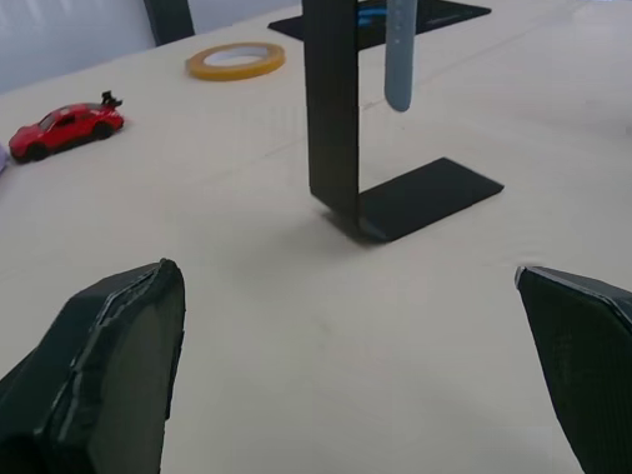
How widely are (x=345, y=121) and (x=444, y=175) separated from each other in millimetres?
111

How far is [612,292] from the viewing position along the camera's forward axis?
0.076 meters

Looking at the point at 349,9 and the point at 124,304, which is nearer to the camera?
the point at 124,304

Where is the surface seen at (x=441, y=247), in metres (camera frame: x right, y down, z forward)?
(0.068, 0.006, 0.267)

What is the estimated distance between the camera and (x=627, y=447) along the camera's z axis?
6.8 centimetres

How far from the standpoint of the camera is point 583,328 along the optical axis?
0.077m

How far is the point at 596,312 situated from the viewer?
0.074 meters

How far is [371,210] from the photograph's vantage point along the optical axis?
0.294 m

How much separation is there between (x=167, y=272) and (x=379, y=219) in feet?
0.684

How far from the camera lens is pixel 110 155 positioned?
0.414m

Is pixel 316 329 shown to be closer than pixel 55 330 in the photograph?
No

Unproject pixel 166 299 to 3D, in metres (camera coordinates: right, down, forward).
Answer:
(-0.025, 0.010, 0.082)

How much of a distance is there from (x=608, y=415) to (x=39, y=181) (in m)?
0.419

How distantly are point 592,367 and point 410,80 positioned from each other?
7.87 inches

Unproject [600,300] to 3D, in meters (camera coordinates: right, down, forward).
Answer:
(0.043, 0.010, 0.074)

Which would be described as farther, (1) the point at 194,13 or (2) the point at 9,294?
(1) the point at 194,13

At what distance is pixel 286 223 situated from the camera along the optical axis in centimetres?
30.1

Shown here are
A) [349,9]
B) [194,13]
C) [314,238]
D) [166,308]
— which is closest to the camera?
[166,308]

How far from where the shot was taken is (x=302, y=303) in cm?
24.1

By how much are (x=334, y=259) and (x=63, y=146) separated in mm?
296

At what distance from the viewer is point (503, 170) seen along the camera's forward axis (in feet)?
1.075

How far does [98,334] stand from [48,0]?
2.827 ft

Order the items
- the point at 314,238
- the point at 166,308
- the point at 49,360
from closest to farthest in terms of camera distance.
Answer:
the point at 49,360, the point at 166,308, the point at 314,238
